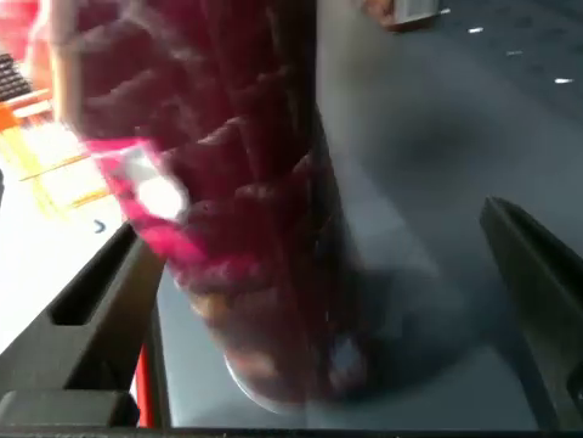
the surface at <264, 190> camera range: 8.2 cm
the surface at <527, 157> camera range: 23.6 cm
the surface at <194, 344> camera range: 18.3 cm
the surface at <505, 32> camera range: 26.1 cm
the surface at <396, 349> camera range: 17.2 cm
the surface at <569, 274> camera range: 8.7 cm
